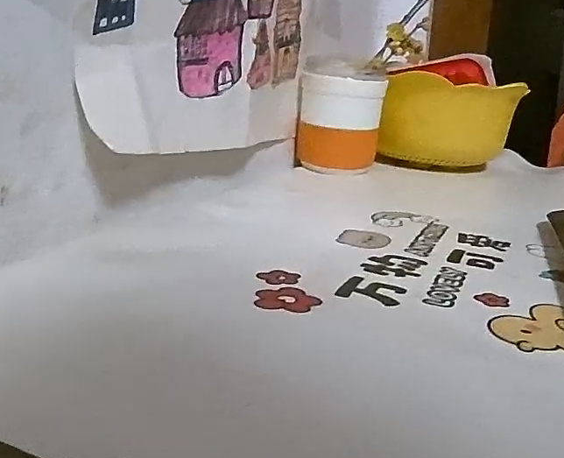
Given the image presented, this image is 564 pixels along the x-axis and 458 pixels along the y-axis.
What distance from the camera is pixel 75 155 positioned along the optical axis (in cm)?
34.8

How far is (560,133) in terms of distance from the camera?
0.97 metres

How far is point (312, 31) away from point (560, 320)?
1.400 feet

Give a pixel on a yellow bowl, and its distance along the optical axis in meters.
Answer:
(448,118), 0.634 meters

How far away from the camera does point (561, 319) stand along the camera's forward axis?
29.2 cm

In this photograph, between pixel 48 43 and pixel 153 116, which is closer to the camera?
pixel 48 43

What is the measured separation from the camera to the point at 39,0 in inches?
11.82

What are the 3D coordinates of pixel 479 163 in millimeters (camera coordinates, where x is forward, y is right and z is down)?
(689, 214, -75)

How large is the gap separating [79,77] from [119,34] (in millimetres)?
43

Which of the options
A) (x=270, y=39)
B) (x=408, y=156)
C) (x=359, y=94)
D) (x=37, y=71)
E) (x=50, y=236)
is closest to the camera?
(x=37, y=71)

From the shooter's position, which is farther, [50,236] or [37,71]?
[50,236]

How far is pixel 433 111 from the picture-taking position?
2.071ft

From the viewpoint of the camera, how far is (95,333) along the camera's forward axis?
9.65 inches

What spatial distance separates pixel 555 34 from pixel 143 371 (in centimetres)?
93.7

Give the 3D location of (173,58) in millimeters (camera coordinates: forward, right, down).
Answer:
(411, -71, -112)

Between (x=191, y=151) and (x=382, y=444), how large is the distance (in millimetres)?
291

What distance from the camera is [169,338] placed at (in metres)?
0.25

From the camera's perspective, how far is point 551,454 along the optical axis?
0.595 feet
